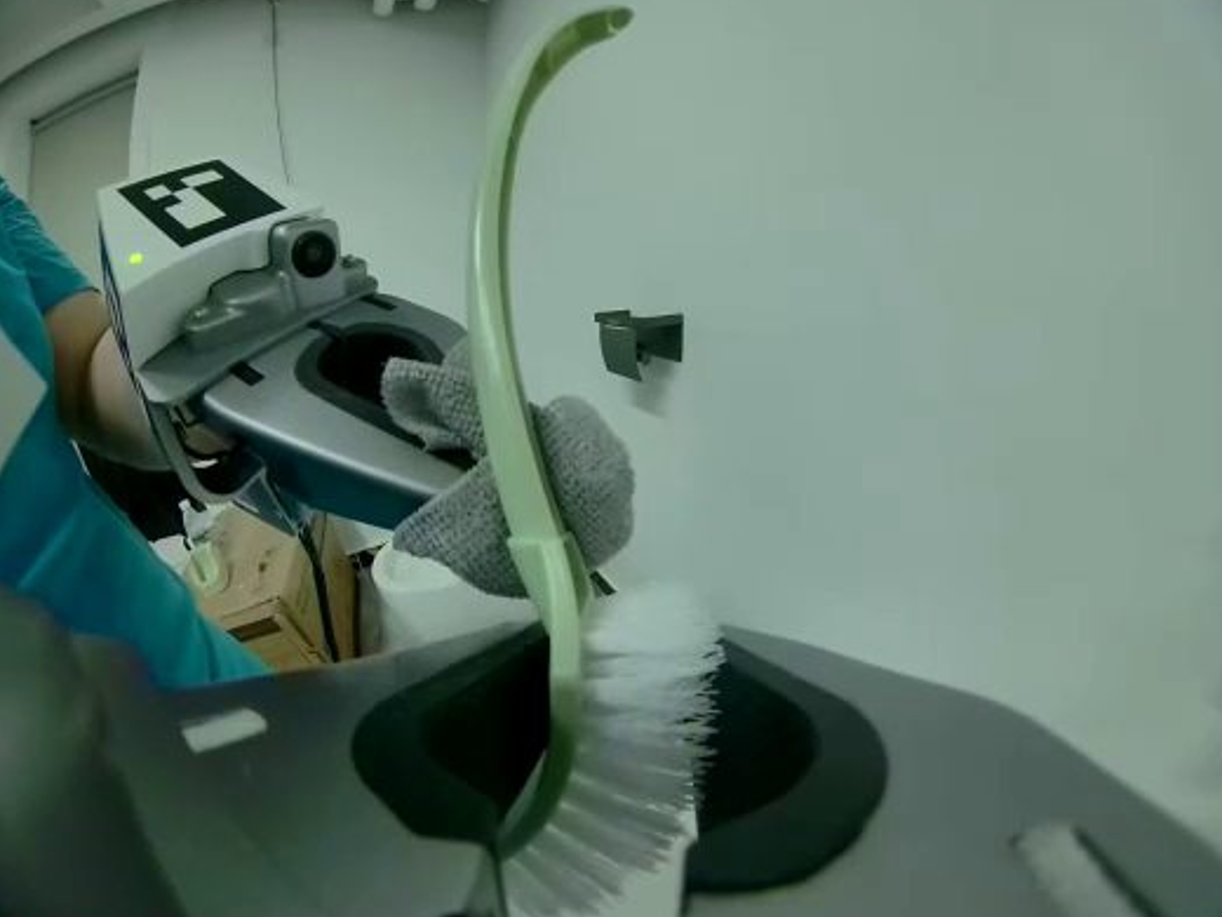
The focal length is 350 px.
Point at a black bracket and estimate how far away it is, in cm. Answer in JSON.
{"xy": [628, 342], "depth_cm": 68.7}
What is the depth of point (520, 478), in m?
0.087
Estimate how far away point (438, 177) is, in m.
1.189
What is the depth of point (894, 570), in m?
0.456
